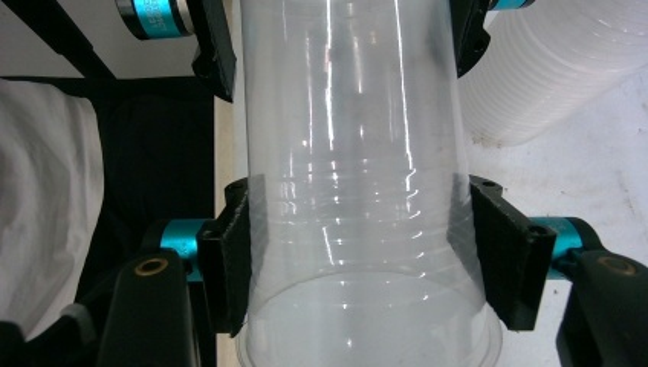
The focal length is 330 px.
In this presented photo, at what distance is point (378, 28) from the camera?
0.078m

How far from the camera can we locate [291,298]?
0.080 metres

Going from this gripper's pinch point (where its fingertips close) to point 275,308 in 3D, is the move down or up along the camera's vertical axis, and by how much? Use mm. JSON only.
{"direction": "down", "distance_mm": 24}

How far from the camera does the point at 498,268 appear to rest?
7.6 cm

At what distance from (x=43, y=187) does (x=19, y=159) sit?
30mm

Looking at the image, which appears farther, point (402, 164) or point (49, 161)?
point (49, 161)

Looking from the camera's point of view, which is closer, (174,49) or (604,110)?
(604,110)

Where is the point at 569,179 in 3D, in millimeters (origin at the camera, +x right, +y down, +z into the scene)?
(166, -2, 222)

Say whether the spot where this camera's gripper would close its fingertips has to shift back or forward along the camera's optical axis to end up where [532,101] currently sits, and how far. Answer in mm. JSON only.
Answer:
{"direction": "forward", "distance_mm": 61}

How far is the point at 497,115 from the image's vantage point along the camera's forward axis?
198 millimetres

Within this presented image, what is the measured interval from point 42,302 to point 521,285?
40.6 cm

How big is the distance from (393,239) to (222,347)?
0.545ft

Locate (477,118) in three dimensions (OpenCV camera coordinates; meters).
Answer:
(0.100, -0.042, 0.215)

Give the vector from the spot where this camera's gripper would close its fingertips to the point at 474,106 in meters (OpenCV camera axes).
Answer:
(0.087, -0.055, 0.097)

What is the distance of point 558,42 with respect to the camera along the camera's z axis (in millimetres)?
141

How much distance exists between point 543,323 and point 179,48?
111.9 centimetres

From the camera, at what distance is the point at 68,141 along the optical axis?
0.341 metres

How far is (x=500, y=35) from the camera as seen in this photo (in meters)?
0.167

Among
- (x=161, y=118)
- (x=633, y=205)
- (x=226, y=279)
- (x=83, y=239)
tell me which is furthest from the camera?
(x=161, y=118)

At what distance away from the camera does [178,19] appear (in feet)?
0.248

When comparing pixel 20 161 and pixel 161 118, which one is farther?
pixel 161 118

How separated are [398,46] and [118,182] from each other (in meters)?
0.376

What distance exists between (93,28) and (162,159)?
99.0 cm

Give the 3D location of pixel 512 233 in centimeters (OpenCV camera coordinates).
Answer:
(3.9, 1.0, 6.9)

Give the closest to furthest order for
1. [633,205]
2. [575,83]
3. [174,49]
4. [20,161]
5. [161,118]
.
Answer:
1. [575,83]
2. [633,205]
3. [20,161]
4. [161,118]
5. [174,49]

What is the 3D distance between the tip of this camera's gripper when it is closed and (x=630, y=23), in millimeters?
126

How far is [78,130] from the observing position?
1.164 ft
